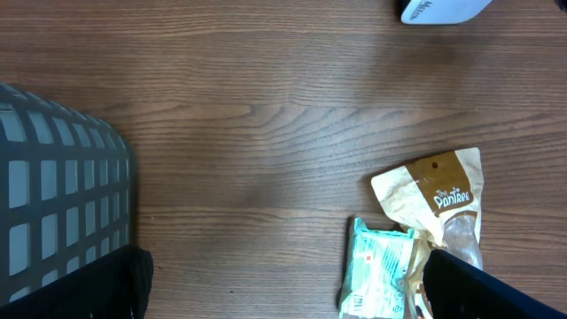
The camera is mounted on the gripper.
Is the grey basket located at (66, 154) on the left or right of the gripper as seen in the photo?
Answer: Left
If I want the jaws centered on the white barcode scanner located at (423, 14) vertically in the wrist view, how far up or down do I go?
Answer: Up: 78 mm
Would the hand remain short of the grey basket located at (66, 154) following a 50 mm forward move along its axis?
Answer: Yes
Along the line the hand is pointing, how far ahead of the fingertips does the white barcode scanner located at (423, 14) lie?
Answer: 290 mm
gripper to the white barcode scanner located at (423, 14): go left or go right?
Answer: Right
